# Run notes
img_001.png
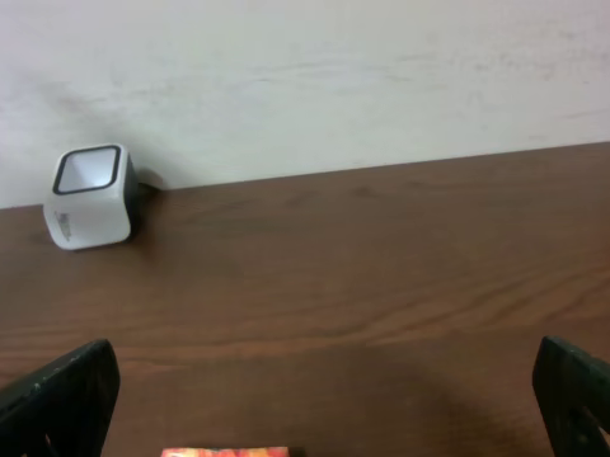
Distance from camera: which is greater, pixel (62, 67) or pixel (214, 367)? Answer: pixel (62, 67)
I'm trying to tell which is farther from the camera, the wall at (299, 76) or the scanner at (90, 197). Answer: the wall
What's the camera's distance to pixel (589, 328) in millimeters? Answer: 293 millimeters
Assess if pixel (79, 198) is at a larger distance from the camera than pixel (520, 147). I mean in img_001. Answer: no
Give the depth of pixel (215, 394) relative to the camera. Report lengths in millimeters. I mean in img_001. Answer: 290 millimeters
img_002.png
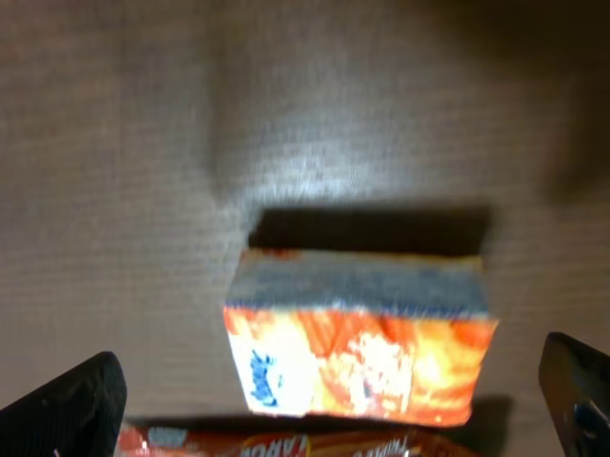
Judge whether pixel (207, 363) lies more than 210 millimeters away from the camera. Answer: no
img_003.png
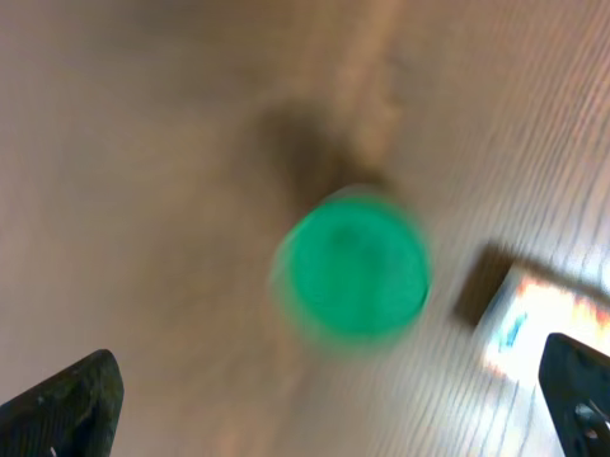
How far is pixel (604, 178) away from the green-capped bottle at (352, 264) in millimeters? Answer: 156 millimeters
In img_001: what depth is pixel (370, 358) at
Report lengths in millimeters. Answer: 297 millimeters
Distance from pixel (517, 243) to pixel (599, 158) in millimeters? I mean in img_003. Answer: 62 millimeters
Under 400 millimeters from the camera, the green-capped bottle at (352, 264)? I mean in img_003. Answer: yes
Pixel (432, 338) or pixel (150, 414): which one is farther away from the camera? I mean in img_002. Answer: pixel (150, 414)
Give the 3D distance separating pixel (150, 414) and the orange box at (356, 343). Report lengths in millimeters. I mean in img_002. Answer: 133 millimeters
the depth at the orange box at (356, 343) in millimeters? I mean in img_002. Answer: 110 millimeters
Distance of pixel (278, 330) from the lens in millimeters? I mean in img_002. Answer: 111 millimeters
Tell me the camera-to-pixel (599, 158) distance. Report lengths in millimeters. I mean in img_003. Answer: 214 millimeters
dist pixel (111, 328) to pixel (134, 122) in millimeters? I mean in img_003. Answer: 150 millimeters
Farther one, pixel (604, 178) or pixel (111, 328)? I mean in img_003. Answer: pixel (111, 328)
